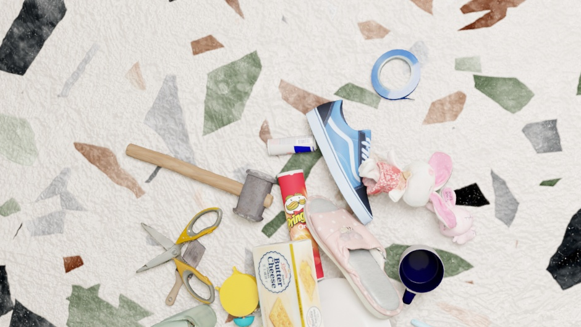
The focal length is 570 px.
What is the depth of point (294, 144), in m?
1.090
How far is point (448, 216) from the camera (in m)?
1.029
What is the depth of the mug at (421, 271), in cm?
104.4
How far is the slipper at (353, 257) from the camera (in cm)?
103.6
